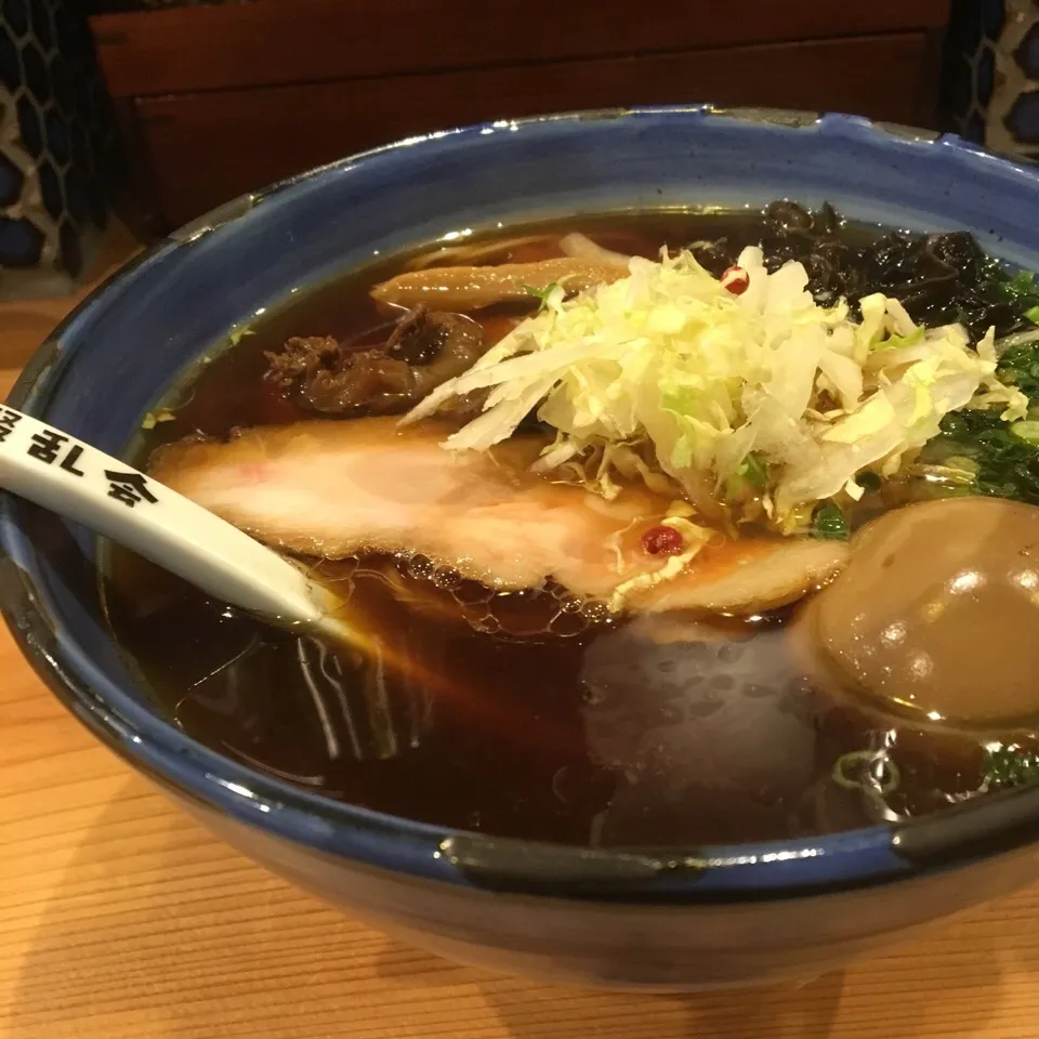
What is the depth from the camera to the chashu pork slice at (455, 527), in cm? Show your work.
Edges: (162, 453), (838, 571)
True size across the line of sight ≈ 11.9 cm
Size in pixels = √((838 - 162)² + (571 - 453)²) = 686 px
Focal length ≈ 1420 px
Depth = focal length · true size / size in pixels = 1420 · 11.9 / 686 = 24.6 cm
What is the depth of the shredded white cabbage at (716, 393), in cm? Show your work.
Edges: (404, 420), (1028, 400)
True size across the line of sight ≈ 10.5 cm
Size in pixels = √((1028 - 404)² + (420 - 400)²) = 624 px
Depth = focal length · true size / size in pixels = 1420 · 10.5 / 624 = 23.9 cm
